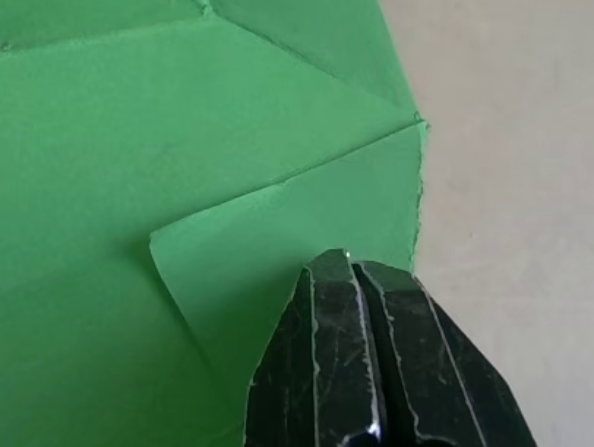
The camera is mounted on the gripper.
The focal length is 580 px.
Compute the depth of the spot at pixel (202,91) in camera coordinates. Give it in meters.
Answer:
0.116 m
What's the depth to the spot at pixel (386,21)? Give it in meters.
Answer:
0.136 m
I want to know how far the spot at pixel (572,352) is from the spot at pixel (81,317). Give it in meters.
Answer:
0.092 m
